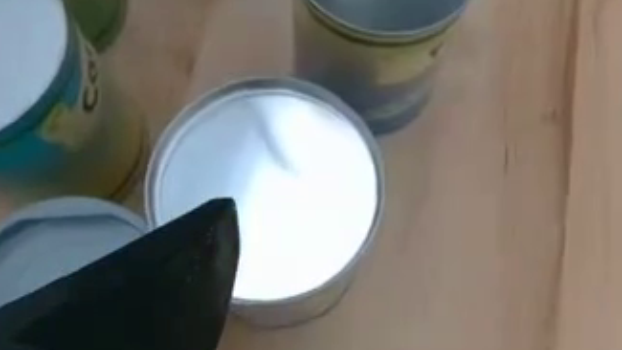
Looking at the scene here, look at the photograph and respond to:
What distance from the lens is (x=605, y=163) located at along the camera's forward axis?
0.285m

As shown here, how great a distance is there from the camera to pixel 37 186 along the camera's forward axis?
22.6 centimetres

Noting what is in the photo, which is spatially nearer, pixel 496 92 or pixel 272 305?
pixel 272 305

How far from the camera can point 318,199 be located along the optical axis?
18.2 cm

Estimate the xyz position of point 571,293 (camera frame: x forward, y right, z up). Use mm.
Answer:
(268, 116, -53)

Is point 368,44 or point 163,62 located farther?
point 163,62

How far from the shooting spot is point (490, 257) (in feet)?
0.896

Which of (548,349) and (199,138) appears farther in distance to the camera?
(548,349)

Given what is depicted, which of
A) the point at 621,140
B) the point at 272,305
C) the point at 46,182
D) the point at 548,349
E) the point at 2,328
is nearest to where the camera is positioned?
the point at 2,328

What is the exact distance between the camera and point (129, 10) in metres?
0.309

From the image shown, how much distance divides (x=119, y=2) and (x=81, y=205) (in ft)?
0.448

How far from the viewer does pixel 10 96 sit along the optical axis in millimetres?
191

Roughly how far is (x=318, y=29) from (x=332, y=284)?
89 millimetres

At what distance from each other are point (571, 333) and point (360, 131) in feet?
0.489

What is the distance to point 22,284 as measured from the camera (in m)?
0.198

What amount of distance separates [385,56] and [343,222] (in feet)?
0.211

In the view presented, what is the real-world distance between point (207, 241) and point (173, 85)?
0.216 m

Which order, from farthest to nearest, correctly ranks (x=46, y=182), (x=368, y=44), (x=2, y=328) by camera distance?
(x=46, y=182) → (x=368, y=44) → (x=2, y=328)

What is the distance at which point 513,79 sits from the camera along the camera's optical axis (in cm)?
29.8

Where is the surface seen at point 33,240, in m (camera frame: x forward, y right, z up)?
(0.198, -0.081, -0.018)

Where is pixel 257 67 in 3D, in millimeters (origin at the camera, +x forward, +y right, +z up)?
(301, -25, 52)

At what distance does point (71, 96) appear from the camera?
0.671 ft

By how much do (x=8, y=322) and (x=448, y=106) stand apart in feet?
0.819
